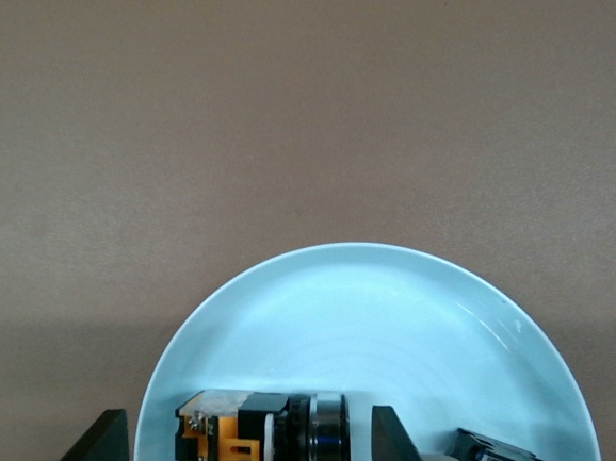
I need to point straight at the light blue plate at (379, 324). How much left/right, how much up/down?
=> right: 55 millimeters / up: 33 millimeters
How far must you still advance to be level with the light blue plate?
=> 19 millimeters
